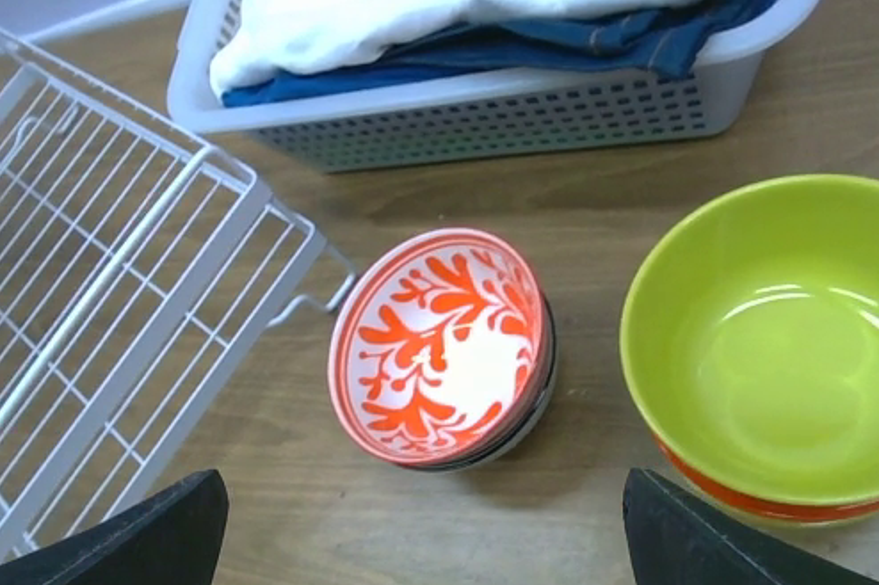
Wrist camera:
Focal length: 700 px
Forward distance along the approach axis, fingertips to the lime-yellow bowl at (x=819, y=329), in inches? Approximately 3.9 in
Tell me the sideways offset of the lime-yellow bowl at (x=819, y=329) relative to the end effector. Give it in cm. Right: 14.2 cm
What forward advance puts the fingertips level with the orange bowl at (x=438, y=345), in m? Approximately 0.176 m
